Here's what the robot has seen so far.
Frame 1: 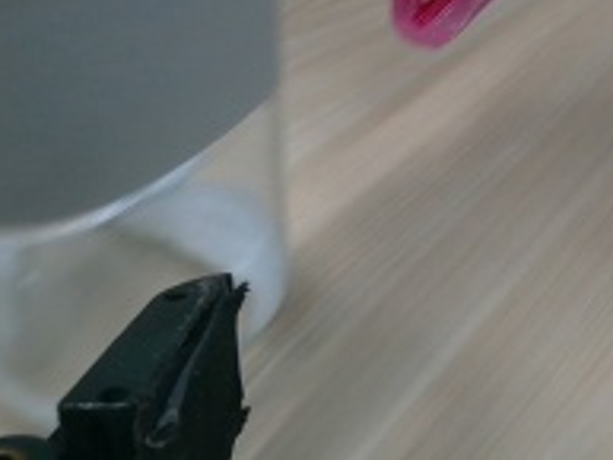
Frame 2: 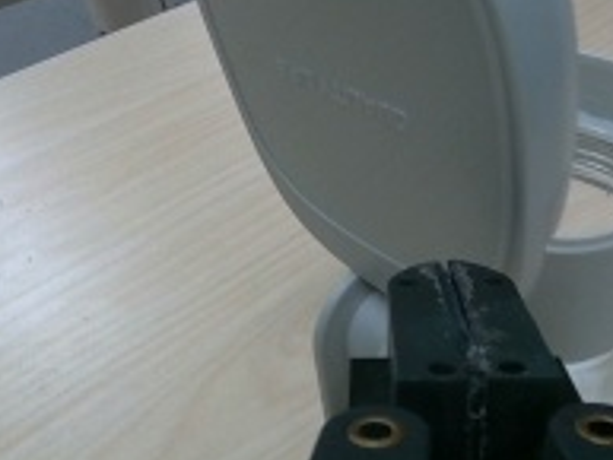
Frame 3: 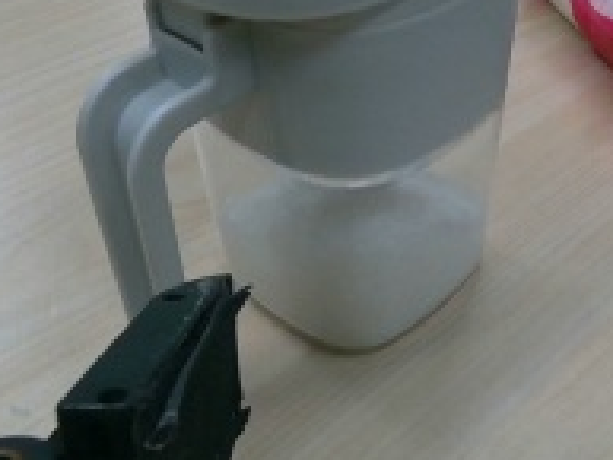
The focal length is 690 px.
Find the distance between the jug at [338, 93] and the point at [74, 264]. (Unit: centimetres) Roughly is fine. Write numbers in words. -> Fourteen centimetres
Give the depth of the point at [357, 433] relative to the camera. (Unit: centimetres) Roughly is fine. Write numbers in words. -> Eighteen centimetres
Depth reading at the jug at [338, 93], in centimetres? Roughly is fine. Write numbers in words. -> Fourteen centimetres
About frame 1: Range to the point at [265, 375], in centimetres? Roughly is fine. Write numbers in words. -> Sixteen centimetres
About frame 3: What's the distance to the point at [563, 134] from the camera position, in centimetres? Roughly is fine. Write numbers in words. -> Twenty-seven centimetres
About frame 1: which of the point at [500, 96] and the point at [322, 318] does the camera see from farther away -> The point at [500, 96]
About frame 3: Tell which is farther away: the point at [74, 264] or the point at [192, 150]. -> The point at [192, 150]
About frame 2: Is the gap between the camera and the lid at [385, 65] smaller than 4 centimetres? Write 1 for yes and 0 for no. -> 0
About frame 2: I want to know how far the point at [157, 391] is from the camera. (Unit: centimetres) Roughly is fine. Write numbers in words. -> Twenty-six centimetres
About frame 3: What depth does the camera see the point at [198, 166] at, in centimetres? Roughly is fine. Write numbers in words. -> Twenty-seven centimetres
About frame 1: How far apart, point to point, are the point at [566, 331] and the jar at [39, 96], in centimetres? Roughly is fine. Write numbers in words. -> Fourteen centimetres
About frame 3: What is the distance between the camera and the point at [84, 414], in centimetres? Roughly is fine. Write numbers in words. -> Seven centimetres
